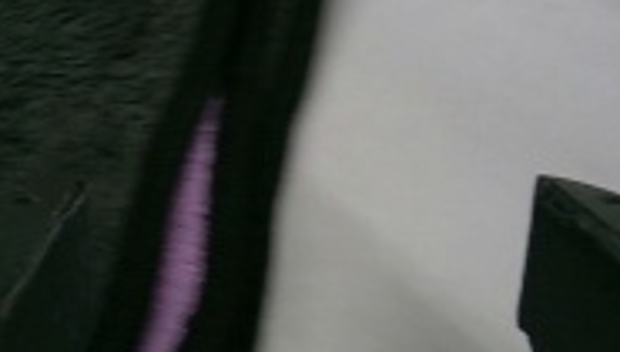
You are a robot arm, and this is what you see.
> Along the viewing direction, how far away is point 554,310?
Looks like 9.7 cm.
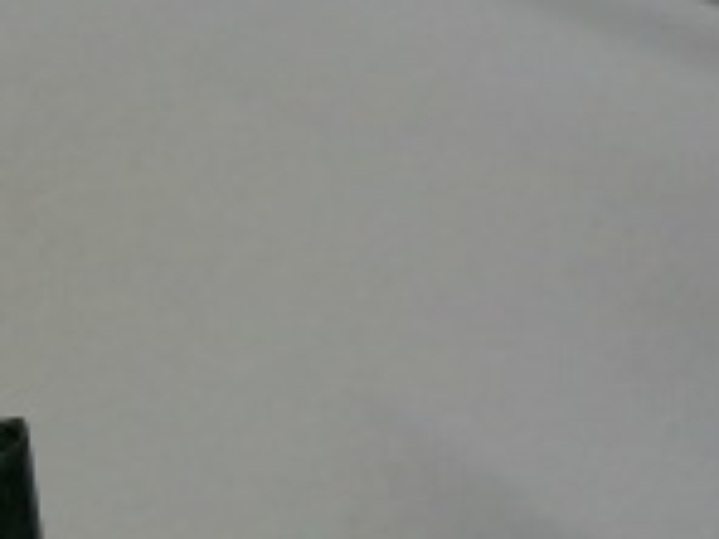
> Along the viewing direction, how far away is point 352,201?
Looks like 19.8 cm.
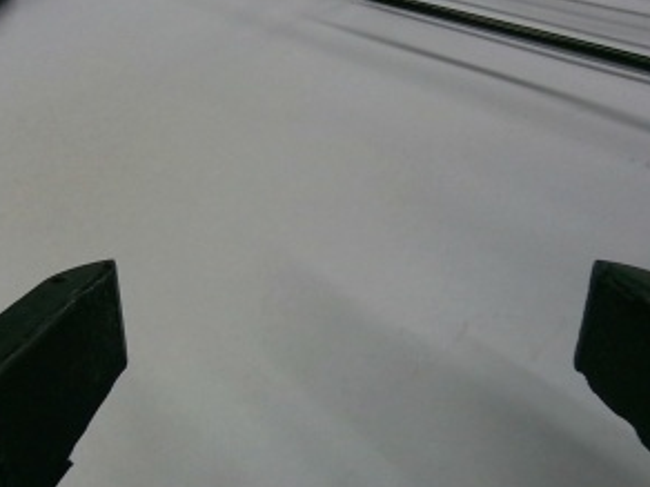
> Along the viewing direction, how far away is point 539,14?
Looks like 20.7 cm.
